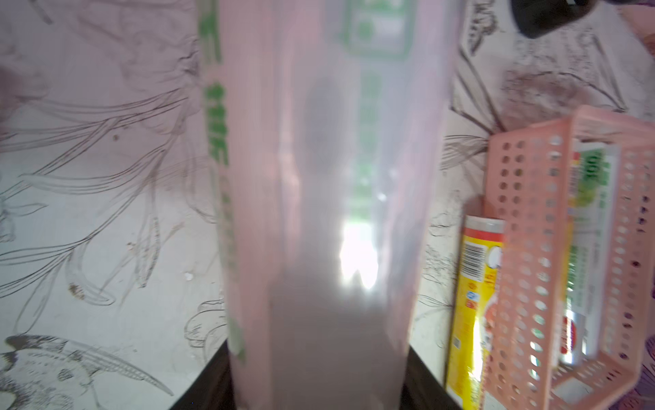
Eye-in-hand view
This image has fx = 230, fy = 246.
> For my depth test, please say which of point <450, 315> and point <149, 124> is the farther object.
Point <450, 315>.
> From the viewpoint of this shot, is point <185, 64> under 8.9 cm away? Answer yes or no.
No.
> Work out how far point <513, 353> is from the camera's viewpoint. Give it in centimeters.
27.1 cm.
> delta depth point <586, 368> vs point <472, 317> in centimeters?
7.1 cm.
